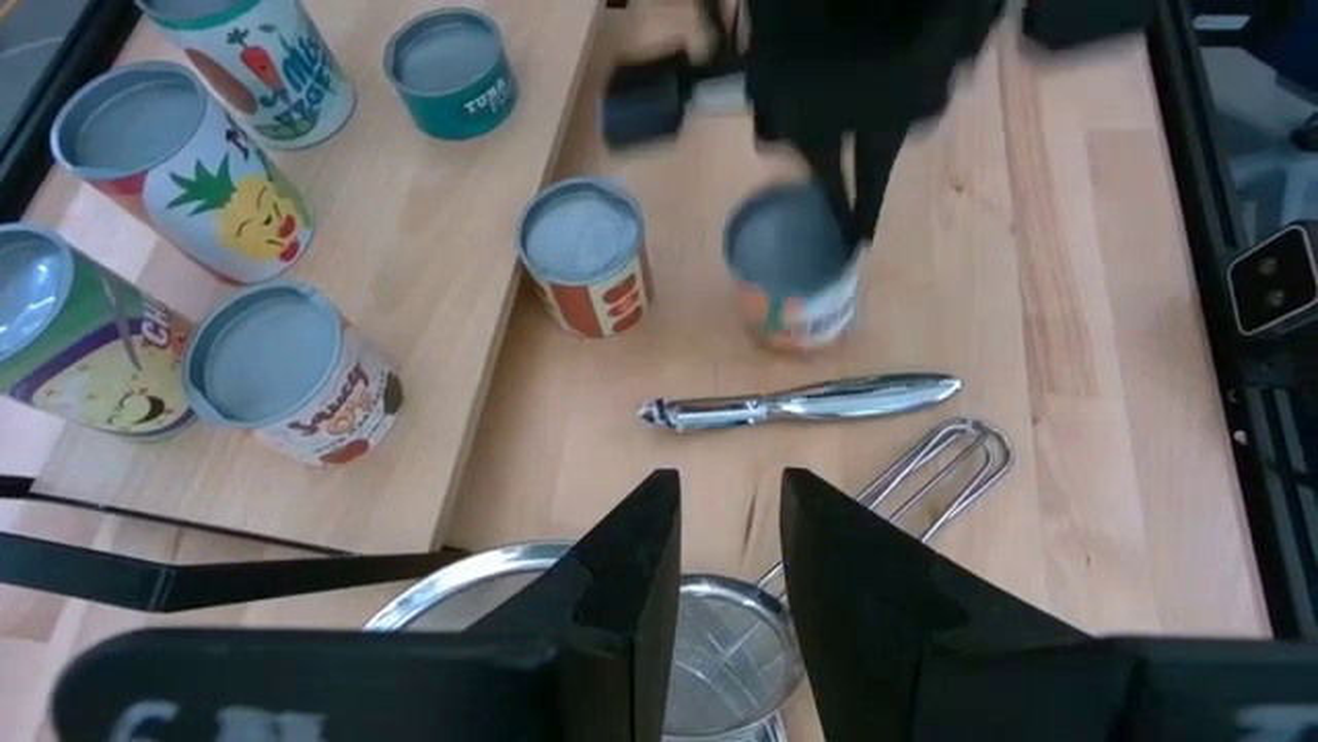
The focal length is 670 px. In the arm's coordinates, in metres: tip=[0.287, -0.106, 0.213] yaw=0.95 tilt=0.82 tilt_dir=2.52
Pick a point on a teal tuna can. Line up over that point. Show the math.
Teal tuna can: pixel (445, 58)
Spot straight below the gripper: (694, 630)
Error right in the picture ≈ -0.129 m
Error up in the picture ≈ 0.284 m
Picture right, in the arm's axes = (cos(yaw), sin(yaw)) = (cos(0.95), sin(0.95)) = (0.582, 0.813)
Picture up, in the arm's axes = (-sin(yaw), cos(yaw)) = (-0.813, 0.582)
Move = error right × picture right + error up × picture up = -0.129 × (0.582, 0.813) + 0.284 × (-0.813, 0.582) = (-0.306, 0.060) m
Target = tip + move = (0.287, -0.106) + (-0.306, 0.060) = (-0.019, -0.046) m
Distance to move = √((-0.306)² + 0.060²) = 0.312 m
Lined up already (within 0.02 m)? 0.312 ≥ 0.02, so no
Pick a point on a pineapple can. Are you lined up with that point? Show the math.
Pineapple can: pixel (149, 141)
Spot straight below the gripper: (694, 630)
Error right in the picture ≈ -0.232 m
Error up in the picture ≈ 0.187 m
Picture right, in the arm's axes = (cos(yaw), sin(yaw)) = (cos(0.95), sin(0.95)) = (0.582, 0.813)
Picture up, in the arm's axes = (-sin(yaw), cos(yaw)) = (-0.813, 0.582)
Move = error right × picture right + error up × picture up = -0.232 × (0.582, 0.813) + 0.187 × (-0.813, 0.582) = (-0.287, -0.080) m
Target = tip + move = (0.287, -0.106) + (-0.287, -0.080) = (0.000, -0.186) m
Distance to move = √((-0.287)² + (-0.080)²) = 0.298 m
Lined up (within 0.02 m)? 0.298 ≥ 0.02, so no
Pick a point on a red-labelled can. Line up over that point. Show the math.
Red-labelled can: pixel (583, 227)
Spot straight below the gripper: (694, 630)
Error right in the picture ≈ -0.053 m
Error up in the picture ≈ 0.189 m
Picture right, in the arm's axes = (cos(yaw), sin(yaw)) = (cos(0.95), sin(0.95)) = (0.582, 0.813)
Picture up, in the arm's axes = (-sin(yaw), cos(yaw)) = (-0.813, 0.582)
Move = error right × picture right + error up × picture up = -0.053 × (0.582, 0.813) + 0.189 × (-0.813, 0.582) = (-0.185, 0.067) m
Target = tip + move = (0.287, -0.106) + (-0.185, 0.067) = (0.102, -0.039) m
Distance to move = √((-0.185)² + 0.067²) = 0.197 m
Lined up already (within 0.02 m)? 0.197 ≥ 0.02, so no
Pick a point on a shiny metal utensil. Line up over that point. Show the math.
Shiny metal utensil: pixel (857, 398)
Spot straight below the gripper: (694, 630)
Error right in the picture ≈ 0.086 m
Error up in the picture ≈ 0.113 m
Picture right, in the arm's axes = (cos(yaw), sin(yaw)) = (cos(0.95), sin(0.95)) = (0.582, 0.813)
Picture up, in the arm's axes = (-sin(yaw), cos(yaw)) = (-0.813, 0.582)
Move = error right × picture right + error up × picture up = 0.086 × (0.582, 0.813) + 0.113 × (-0.813, 0.582) = (-0.042, 0.136) m
Target = tip + move = (0.287, -0.106) + (-0.042, 0.136) = (0.245, 0.030) m
Distance to move = √((-0.042)² + 0.136²) = 0.142 m
Lined up already (within 0.02 m)? 0.142 ≥ 0.02, so no
